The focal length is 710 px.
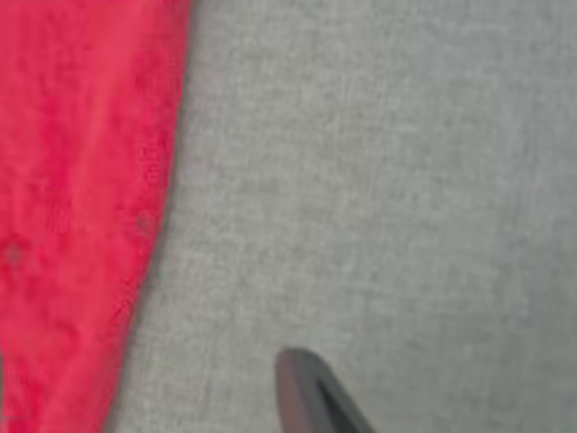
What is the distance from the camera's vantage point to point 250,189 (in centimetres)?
19.6

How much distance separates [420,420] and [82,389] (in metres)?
0.09

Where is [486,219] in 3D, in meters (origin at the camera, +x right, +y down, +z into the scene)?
(0.048, 0.001, 0.191)

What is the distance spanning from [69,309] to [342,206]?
0.08m

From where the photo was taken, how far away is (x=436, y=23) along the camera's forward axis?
21.0 cm

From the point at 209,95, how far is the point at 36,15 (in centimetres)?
6.3

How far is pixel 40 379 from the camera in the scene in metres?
0.18

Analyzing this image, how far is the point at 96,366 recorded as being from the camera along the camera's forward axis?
180 millimetres

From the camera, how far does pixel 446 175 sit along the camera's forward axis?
0.20 meters

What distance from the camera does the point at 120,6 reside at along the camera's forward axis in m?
0.21

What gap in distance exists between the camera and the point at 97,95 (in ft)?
0.68

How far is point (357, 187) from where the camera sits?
0.639 feet

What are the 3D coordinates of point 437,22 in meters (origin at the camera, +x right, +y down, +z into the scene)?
(0.038, -0.051, 0.210)

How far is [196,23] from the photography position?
0.21m

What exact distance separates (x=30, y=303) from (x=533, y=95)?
144 millimetres

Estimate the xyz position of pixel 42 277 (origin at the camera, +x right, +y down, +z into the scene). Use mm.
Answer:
(-69, 16, 190)

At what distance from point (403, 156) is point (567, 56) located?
4.8cm
